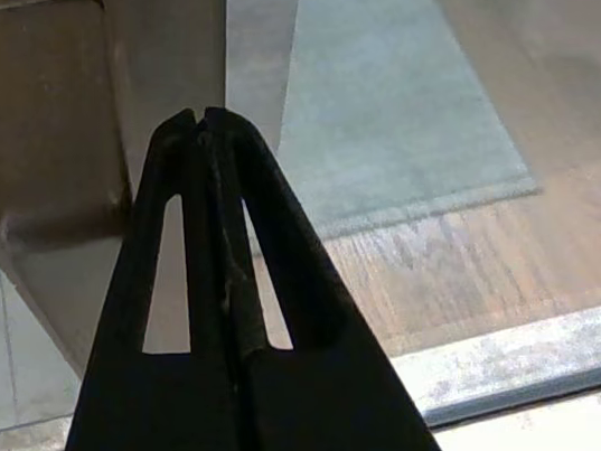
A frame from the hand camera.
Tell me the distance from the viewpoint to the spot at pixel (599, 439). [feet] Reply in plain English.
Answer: The distance from the camera to the spot at pixel (599, 439) is 3.8 ft.
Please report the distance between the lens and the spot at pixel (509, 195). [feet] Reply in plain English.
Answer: Looking through the camera, the spot at pixel (509, 195) is about 4.3 ft away.
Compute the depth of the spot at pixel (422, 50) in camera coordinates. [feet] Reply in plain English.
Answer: Relative to the camera, the spot at pixel (422, 50) sits at a depth of 4.7 ft.
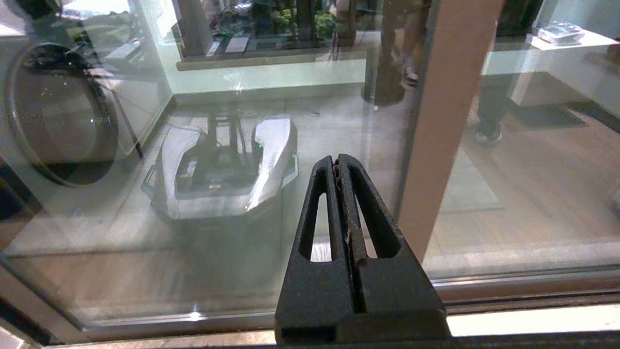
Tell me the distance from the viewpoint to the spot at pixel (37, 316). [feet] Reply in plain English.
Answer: The distance from the camera to the spot at pixel (37, 316) is 2.9 ft.
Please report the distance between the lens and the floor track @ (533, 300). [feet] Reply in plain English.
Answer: Looking through the camera, the floor track @ (533, 300) is about 3.2 ft away.
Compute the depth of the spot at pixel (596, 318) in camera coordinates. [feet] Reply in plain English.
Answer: Relative to the camera, the spot at pixel (596, 318) sits at a depth of 3.1 ft.
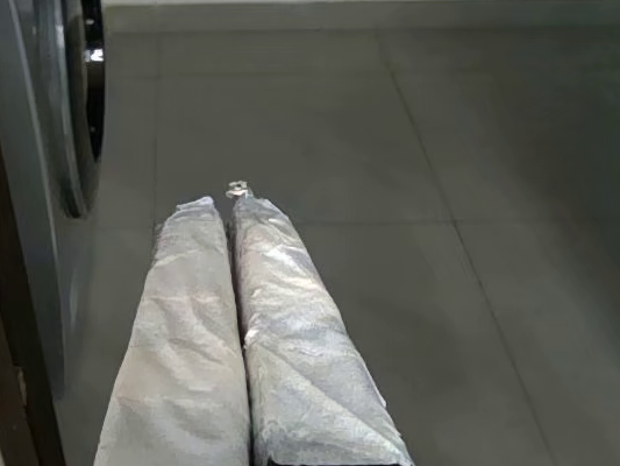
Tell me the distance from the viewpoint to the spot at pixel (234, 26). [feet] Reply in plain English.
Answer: The distance from the camera to the spot at pixel (234, 26) is 7.5 ft.
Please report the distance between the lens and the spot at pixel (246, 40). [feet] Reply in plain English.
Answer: Looking through the camera, the spot at pixel (246, 40) is about 7.2 ft away.
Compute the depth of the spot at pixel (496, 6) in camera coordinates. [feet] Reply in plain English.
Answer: Relative to the camera, the spot at pixel (496, 6) sits at a depth of 7.8 ft.
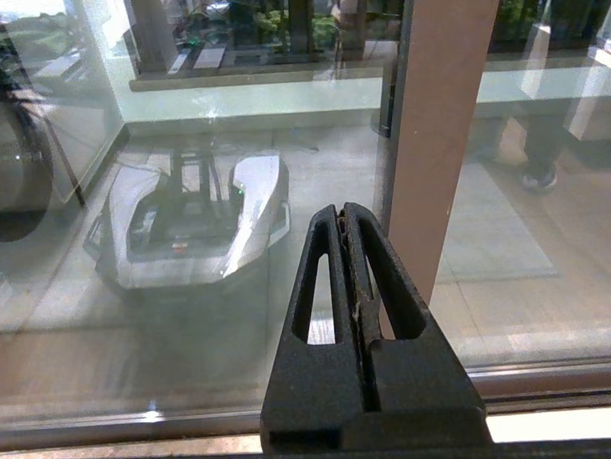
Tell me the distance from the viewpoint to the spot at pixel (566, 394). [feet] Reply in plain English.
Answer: The distance from the camera to the spot at pixel (566, 394) is 3.3 ft.
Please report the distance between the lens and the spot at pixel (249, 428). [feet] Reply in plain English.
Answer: Looking through the camera, the spot at pixel (249, 428) is about 3.1 ft away.
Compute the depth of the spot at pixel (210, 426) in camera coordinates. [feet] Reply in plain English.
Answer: Relative to the camera, the spot at pixel (210, 426) sits at a depth of 3.1 ft.
